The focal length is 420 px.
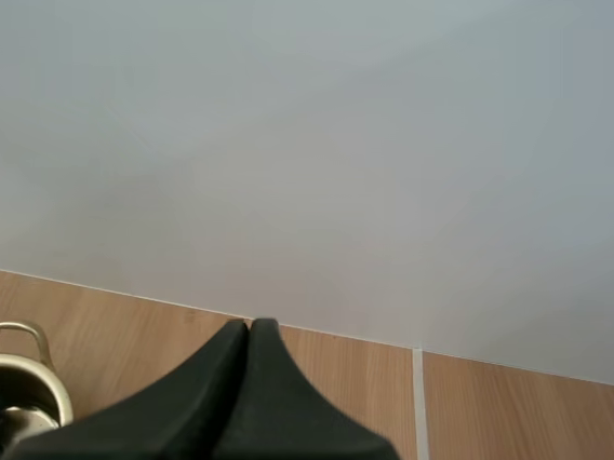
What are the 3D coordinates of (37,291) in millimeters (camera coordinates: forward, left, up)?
(500, 328, -74)

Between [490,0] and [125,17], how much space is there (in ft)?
0.710

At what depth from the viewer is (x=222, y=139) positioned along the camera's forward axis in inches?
12.55

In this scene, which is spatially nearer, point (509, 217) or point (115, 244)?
point (509, 217)

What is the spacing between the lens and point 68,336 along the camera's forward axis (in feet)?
1.538

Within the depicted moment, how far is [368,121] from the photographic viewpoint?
291 mm

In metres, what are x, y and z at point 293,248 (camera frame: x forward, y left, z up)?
(0.405, 0.013, -0.018)

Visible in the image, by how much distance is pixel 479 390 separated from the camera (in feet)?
1.607

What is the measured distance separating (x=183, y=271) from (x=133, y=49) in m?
0.251

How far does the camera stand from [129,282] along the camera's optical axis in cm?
49.2

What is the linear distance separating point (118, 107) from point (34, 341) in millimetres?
310

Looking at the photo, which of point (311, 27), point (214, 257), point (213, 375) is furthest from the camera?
point (214, 257)

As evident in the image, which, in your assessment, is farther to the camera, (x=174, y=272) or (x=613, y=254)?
(x=174, y=272)

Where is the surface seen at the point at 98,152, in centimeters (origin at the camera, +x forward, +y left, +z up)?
(34.4, 17.4, 6.5)

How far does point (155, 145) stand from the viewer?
0.331m

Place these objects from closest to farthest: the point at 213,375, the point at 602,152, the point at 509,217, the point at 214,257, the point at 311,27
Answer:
1. the point at 213,375
2. the point at 311,27
3. the point at 602,152
4. the point at 509,217
5. the point at 214,257

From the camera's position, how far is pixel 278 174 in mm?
337

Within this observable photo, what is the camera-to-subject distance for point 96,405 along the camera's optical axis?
1.394ft

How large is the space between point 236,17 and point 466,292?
0.325m

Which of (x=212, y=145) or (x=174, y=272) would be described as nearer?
(x=212, y=145)

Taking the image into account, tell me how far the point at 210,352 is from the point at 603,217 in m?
0.349

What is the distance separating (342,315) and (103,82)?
33.4 centimetres

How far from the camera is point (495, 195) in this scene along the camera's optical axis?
0.326 meters
